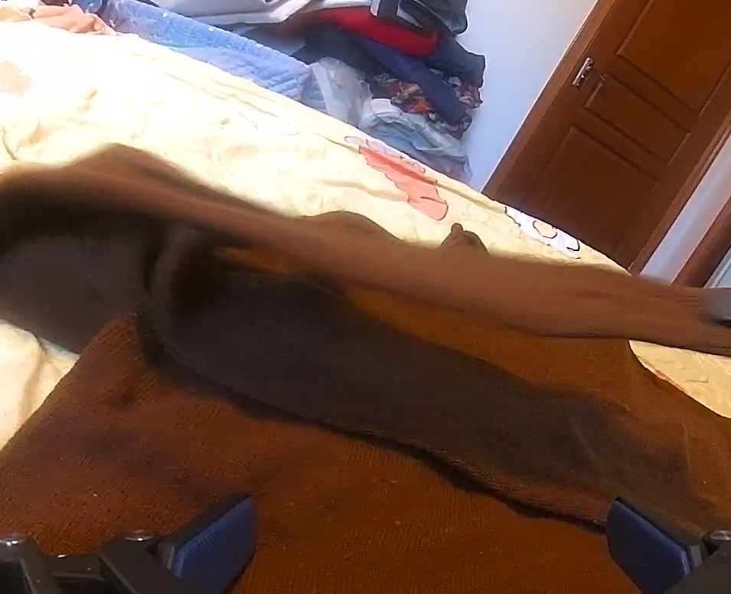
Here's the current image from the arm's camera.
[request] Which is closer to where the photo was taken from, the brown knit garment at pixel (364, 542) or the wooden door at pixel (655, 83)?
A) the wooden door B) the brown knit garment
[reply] B)
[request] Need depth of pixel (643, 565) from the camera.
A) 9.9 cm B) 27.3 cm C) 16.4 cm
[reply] A)
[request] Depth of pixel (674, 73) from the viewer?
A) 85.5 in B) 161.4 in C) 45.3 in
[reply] A)
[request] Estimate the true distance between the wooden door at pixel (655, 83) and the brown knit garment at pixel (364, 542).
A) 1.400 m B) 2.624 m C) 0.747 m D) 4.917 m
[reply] B)
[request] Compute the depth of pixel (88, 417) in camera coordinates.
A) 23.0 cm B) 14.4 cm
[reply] B)
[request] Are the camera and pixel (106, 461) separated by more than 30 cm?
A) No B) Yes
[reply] A)
